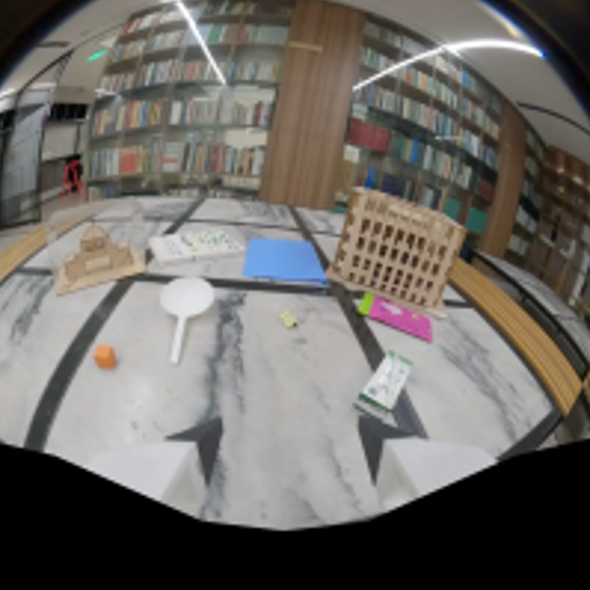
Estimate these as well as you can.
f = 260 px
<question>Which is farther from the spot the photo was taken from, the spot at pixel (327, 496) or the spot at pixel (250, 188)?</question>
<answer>spot at pixel (250, 188)</answer>
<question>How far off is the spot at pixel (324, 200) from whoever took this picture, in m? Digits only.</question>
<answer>2.31</answer>
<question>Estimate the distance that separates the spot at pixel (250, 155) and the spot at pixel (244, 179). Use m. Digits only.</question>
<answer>0.26</answer>
